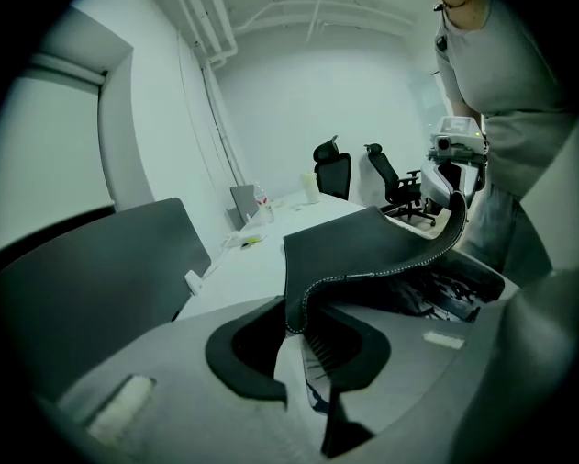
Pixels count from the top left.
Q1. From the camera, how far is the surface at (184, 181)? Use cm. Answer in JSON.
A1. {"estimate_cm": 49.2}

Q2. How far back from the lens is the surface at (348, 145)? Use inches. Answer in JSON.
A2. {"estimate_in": 63.1}

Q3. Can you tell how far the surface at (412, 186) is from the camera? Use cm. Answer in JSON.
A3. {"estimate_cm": 141.3}

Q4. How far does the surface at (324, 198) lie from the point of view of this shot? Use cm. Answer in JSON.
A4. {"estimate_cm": 86.0}

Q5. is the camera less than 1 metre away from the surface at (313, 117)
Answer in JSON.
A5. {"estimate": false}

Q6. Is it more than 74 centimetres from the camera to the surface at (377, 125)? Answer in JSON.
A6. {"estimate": true}

